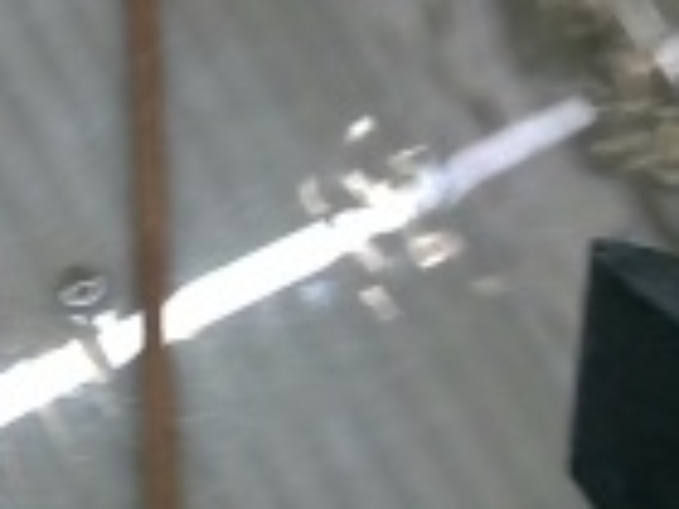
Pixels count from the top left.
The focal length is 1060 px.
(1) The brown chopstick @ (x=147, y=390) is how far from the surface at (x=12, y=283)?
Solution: The direct distance between the surface at (x=12, y=283) and the brown chopstick @ (x=147, y=390) works out to 3.3 centimeters.
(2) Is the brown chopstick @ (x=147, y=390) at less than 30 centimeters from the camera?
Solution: yep
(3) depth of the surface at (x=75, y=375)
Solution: The z-distance from the camera to the surface at (x=75, y=375) is 19.1 centimeters.
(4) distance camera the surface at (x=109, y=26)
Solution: The surface at (x=109, y=26) sits 21.6 centimeters from the camera.
